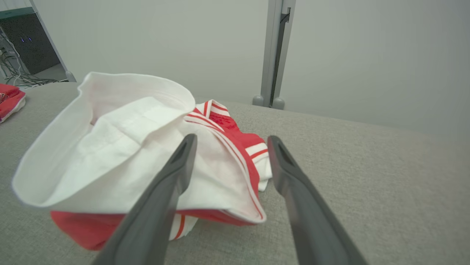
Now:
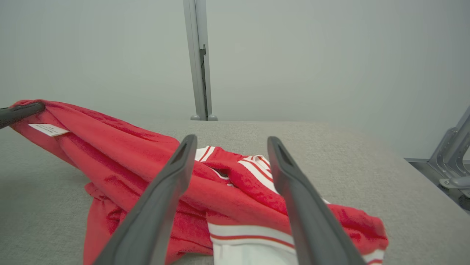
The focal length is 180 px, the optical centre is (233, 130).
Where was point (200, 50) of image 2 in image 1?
[282, 15]
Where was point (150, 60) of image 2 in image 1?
[219, 25]
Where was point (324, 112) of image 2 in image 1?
[432, 118]
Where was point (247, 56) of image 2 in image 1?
[345, 28]
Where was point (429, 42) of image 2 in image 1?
out of view
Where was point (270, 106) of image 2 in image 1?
[357, 98]
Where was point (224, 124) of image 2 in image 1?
[315, 123]
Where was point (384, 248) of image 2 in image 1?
out of view
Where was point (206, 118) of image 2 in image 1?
[270, 102]
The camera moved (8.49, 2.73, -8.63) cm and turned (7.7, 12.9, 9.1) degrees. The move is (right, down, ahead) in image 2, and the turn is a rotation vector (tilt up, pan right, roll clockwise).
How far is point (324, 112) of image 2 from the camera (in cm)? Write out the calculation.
Match in image 1: (432, 118)
Lens distortion: too large to triangulate
Estimated depth ~ 68.0 cm
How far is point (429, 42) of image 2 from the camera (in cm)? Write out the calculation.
Match in image 1: out of view, so can't triangulate
Estimated depth ~ 52.9 cm
